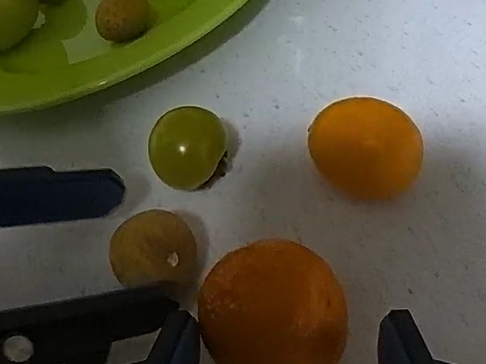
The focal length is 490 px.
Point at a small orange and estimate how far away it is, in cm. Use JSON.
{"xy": [270, 304], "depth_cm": 11.1}
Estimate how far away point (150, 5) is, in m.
0.25
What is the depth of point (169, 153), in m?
0.16
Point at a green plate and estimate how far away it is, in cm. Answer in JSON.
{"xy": [63, 61], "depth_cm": 22.7}
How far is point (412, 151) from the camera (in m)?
0.15
